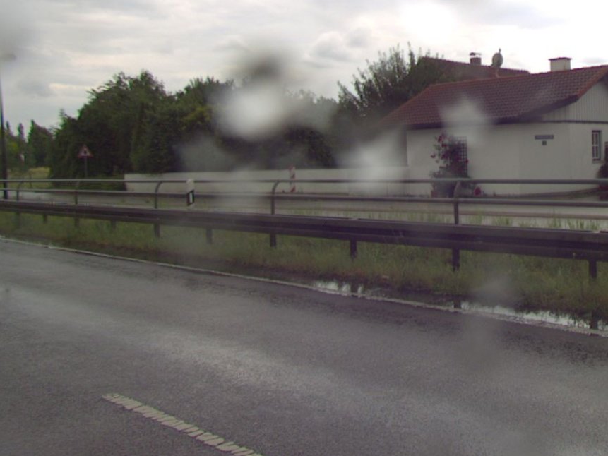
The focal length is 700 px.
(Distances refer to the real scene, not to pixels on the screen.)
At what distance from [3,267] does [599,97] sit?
2117cm

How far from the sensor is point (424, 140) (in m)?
27.6

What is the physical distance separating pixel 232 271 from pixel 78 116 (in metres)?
46.3

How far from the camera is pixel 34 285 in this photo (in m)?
10.4

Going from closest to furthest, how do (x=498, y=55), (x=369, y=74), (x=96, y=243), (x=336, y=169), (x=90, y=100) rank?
1. (x=96, y=243)
2. (x=336, y=169)
3. (x=369, y=74)
4. (x=498, y=55)
5. (x=90, y=100)

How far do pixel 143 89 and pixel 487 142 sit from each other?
34049 mm

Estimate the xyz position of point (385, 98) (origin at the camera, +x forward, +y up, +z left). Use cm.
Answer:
(3300, 596, -386)

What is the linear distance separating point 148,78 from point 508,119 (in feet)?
118

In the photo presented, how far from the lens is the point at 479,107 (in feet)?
85.7

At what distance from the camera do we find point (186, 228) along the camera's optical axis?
13.6 meters

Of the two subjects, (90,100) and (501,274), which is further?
(90,100)

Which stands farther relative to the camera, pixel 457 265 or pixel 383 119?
pixel 383 119

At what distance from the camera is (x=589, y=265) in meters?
8.37

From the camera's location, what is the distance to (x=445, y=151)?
26686mm

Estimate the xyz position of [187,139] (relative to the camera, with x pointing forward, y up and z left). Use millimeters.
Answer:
(34809, 4133, 5392)

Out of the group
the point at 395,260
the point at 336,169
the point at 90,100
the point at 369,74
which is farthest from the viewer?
the point at 90,100

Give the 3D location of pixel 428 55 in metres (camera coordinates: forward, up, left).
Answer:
(34.84, 8.52, -6.33)

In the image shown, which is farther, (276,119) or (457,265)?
(276,119)

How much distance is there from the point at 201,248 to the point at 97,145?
120ft

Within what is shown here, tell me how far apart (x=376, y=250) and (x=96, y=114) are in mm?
39849

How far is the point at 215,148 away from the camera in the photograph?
111 feet

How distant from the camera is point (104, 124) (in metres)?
46.9

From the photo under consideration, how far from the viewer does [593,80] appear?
24.1 meters
